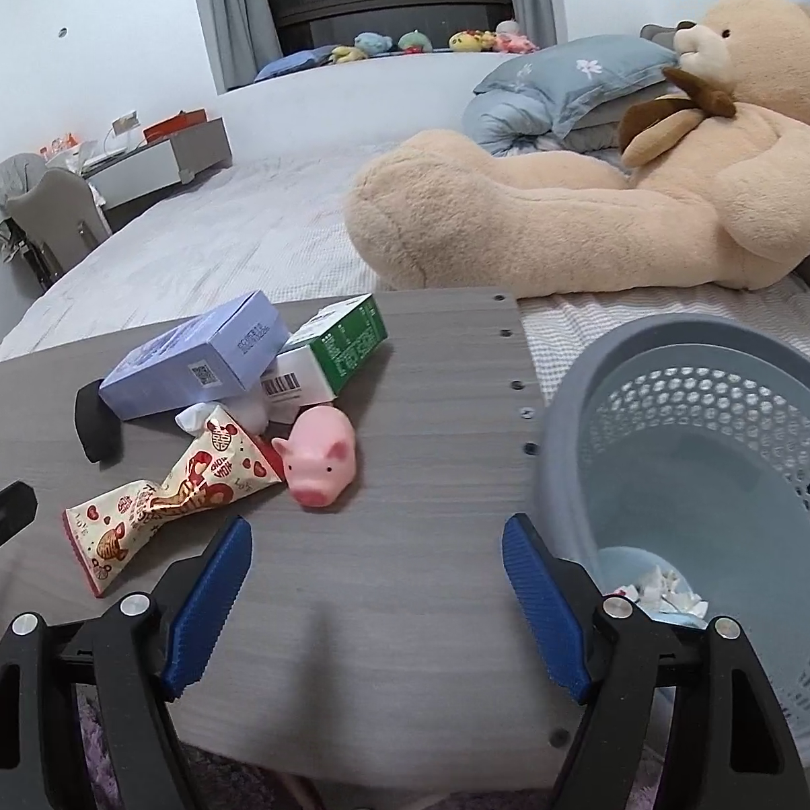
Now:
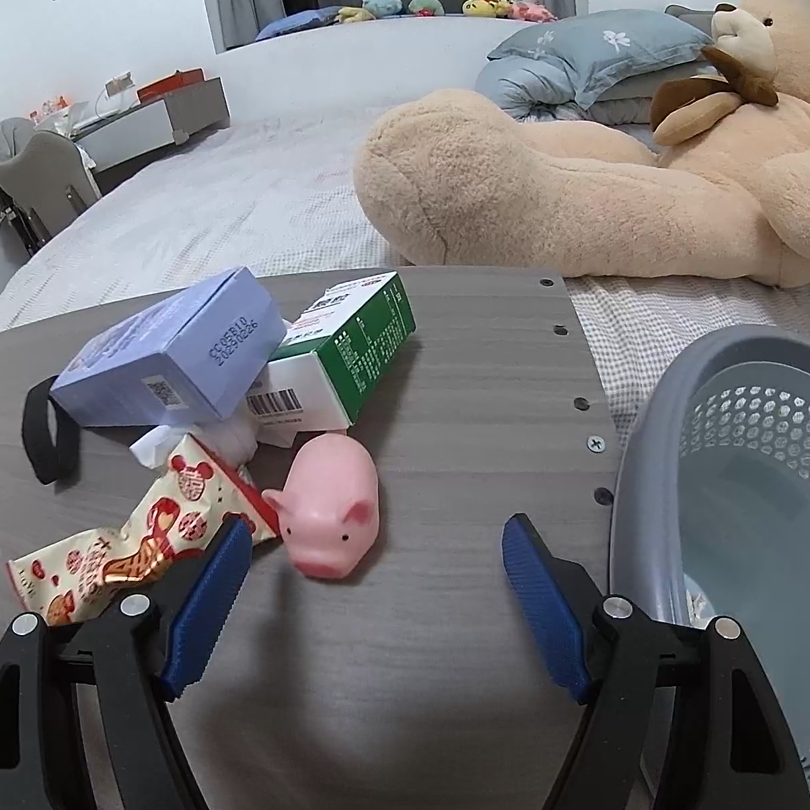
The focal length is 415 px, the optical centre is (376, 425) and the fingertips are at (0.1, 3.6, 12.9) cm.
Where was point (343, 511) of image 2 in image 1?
[327, 449]
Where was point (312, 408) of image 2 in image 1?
[307, 386]
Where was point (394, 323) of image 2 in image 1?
[369, 330]
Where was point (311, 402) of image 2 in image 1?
[307, 382]
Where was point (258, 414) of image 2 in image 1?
[269, 394]
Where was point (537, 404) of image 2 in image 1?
[482, 387]
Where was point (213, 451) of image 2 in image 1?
[237, 420]
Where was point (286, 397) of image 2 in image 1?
[289, 379]
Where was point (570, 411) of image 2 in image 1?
[508, 391]
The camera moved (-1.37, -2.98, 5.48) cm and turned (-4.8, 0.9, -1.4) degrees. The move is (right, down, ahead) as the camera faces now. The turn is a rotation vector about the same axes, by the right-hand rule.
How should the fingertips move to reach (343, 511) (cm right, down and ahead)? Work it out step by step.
Match in image 1: (327, 449)
Lens distortion: small
Without the rotation = (327, 449) rotated by (4.8, -0.9, 1.4) degrees = (320, 413)
Disparity in y = 413 - 511 = -98 px
Pixels from centre = 413 - 425 = -12 px
Depth = (focal length × move down - pixels from centre × move ahead) / disparity = (415 × (-2.98) - (-12) × 5.48) / (-98) = (-1236.7 - (-65.76)) / (-98) = -1170.94 / (-98) = 11.9 cm
Right of the camera = (x - centre x) × depth / focal length = (343 - 376) × 11.9 / 415 = -0.9 cm
Down from the camera = (y - centre y) × depth / focal length = (511 - 425) × 11.9 / 415 = 2.5 cm
Offset = (right, down, depth) - fingertips = (-0.9, 2.5, 11.9) - (0.1, 3.6, 12.9) = (-1.0, -1.1, -1.0) cm
If I closed now, would that point be between the fingertips? maybe
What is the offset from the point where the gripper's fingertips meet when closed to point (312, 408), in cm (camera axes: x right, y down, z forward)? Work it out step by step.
Match in image 1: (307, 386)
Lens distortion: small
Without the rotation = (307, 386) rotated by (4.8, -0.9, 1.4) degrees = (301, 349)
Disparity in y = 349 - 408 = -59 px
Pixels from centre = 349 - 425 = -76 px
Depth = (focal length × move down - pixels from centre × move ahead) / disparity = (415 × (-2.98) - (-76) × 5.48) / (-59) = (-1236.7 - (-416.48)) / (-59) = -820.22 / (-59) = 13.9 cm
Right of the camera = (x - centre x) × depth / focal length = (312 - 376) × 13.9 / 415 = -2.1 cm
Down from the camera = (y - centre y) × depth / focal length = (408 - 425) × 13.9 / 415 = -0.6 cm
Offset = (right, down, depth) - fingertips = (-2.1, -0.6, 13.9) - (0.1, 3.6, 12.9) = (-2.2, -4.2, 1.0) cm
If I closed now, would that point be between the fingertips? no
